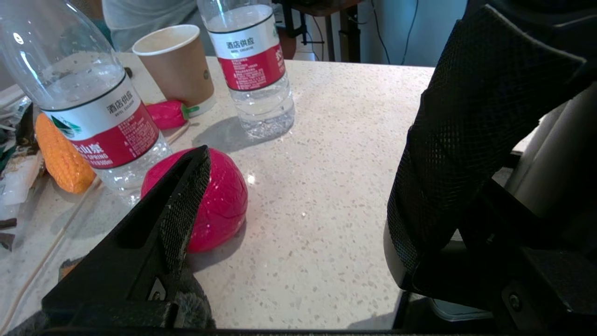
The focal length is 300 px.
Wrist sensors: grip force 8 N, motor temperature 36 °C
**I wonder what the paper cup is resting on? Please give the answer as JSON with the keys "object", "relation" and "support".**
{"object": "paper cup", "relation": "on", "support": "speckled white tabletop"}

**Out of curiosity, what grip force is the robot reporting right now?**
The reported grip force is 8 N.

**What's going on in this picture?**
A gripper with black mesh-covered fingers is reaching over a speckled white table toward a shiny pink rounded object, with clear plastic bottles, a paper cup and an orange item nearby.

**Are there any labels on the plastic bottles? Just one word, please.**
Yes

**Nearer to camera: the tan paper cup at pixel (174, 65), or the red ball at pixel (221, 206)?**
the red ball

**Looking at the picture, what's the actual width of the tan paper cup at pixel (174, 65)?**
roughly 6.7 cm

